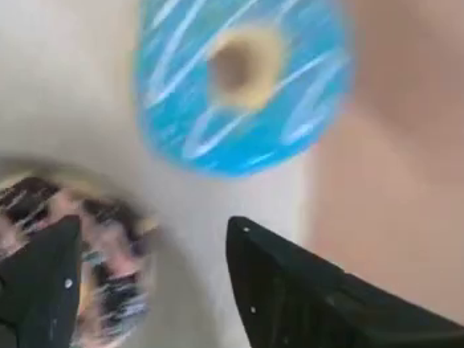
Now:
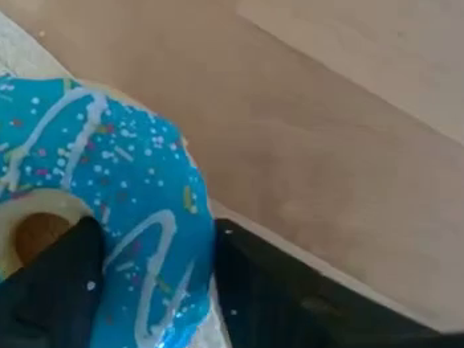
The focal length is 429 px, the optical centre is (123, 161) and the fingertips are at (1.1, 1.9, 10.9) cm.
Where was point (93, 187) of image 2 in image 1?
[292, 28]
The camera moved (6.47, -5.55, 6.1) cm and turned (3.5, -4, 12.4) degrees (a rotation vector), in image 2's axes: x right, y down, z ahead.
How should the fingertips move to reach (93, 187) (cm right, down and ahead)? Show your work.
In image 1: (292, 28)
Lens distortion: small
Without the rotation = (292, 28) rotated by (-3.5, 4, -12.4) degrees = (293, 16)
Parallax in x = 293 - 93 = 200 px
Pixels from centre = 293 - 123 = 170 px
Depth = (focal length * move right - pixels from centre * move ahead) / parallax = (429 * 6.47 - 170 * 6.1) / 200 = (2775.63 - 1037) / 200 = 1738.63 / 200 = 8.7 cm
Right of the camera = (x - centre x) * depth / focal length = (93 - 123) * 8.7 / 429 = -0.6 cm
Down from the camera = (y - centre y) * depth / focal length = (187 - 161) * 8.7 / 429 = 0.5 cm
From the fingertips = (right, down, depth) - fingertips = (-0.6, 0.5, 8.7) - (1.1, 1.9, 10.9) = (-1.7, -1.4, -2.2) cm
Would closing now pinch that exact spot? no
